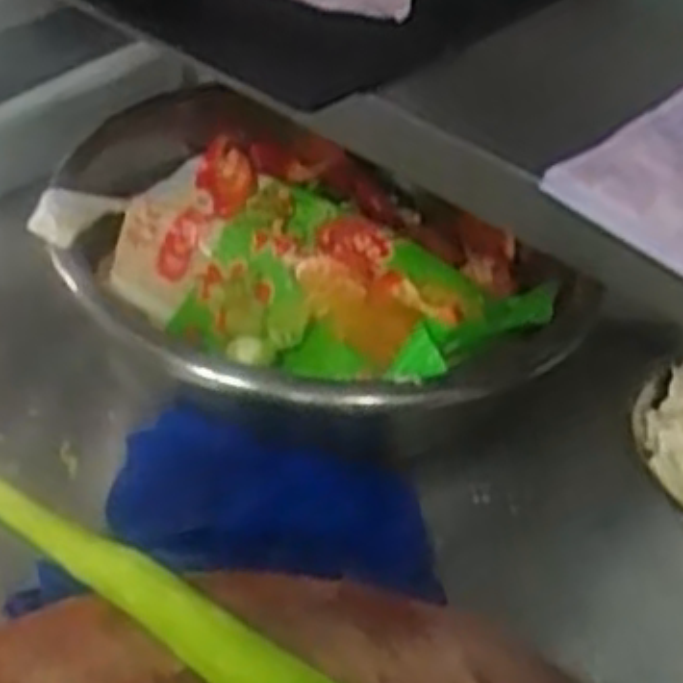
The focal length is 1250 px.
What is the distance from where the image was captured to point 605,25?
0.828 m

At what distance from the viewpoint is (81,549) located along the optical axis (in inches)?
26.26

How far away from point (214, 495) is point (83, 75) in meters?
0.465

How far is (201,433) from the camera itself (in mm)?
805

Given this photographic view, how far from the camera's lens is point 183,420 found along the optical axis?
2.661ft

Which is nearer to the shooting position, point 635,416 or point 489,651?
point 489,651

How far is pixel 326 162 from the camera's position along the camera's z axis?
1011 millimetres

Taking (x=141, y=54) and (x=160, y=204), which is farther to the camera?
(x=141, y=54)

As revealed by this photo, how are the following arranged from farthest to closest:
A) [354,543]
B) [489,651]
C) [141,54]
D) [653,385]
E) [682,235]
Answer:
[141,54] > [653,385] > [354,543] > [489,651] > [682,235]

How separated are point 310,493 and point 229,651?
0.608ft

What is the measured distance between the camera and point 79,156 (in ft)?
3.121

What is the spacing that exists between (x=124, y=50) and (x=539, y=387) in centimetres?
49.0

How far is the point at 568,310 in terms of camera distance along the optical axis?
834mm

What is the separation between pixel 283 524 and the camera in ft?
2.608

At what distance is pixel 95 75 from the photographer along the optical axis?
42.64 inches

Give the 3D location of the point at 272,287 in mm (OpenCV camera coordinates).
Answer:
(-49, -38, 865)

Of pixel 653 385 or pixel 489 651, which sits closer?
pixel 489 651

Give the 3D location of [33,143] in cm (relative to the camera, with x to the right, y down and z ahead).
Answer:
(-26.8, -17.2, 106.0)

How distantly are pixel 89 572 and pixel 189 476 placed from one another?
0.150 metres

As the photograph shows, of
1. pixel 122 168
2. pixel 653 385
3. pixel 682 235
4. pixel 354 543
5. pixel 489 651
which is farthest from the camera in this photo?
pixel 122 168

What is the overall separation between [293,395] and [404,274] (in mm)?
201

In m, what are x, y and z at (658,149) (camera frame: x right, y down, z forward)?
(0.165, -0.101, 0.661)

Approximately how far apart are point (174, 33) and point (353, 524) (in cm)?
33.0
